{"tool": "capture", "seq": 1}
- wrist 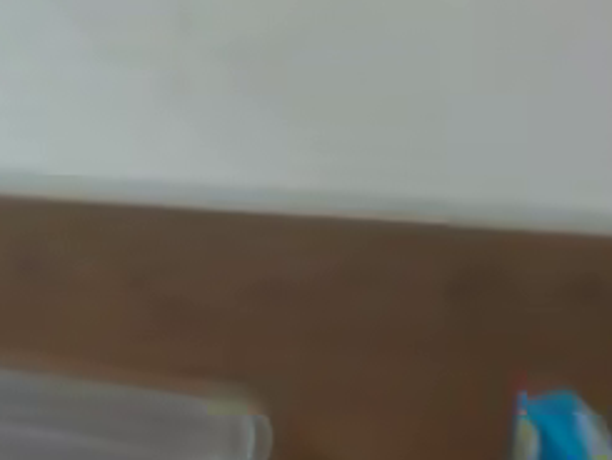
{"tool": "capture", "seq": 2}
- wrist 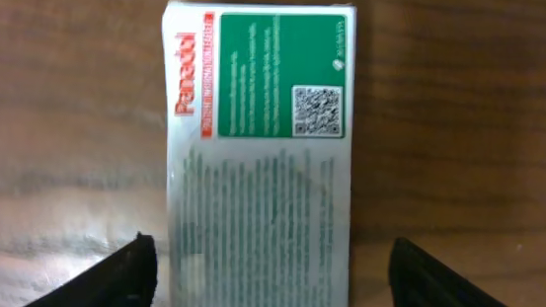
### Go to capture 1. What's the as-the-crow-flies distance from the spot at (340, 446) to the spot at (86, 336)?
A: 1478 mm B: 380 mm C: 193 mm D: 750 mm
C

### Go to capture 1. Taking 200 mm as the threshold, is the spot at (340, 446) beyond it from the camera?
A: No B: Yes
B

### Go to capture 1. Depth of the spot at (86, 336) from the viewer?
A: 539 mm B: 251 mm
A

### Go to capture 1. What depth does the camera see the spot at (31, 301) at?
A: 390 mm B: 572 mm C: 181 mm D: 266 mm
B

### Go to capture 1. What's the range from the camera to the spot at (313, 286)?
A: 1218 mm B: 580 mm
B

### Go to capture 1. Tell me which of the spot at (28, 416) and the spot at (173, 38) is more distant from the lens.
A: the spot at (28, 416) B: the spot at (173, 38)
B

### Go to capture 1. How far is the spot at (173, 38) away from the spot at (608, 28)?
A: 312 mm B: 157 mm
A

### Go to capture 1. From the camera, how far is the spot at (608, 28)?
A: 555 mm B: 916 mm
A

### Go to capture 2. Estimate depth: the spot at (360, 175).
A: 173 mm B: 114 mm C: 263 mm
B

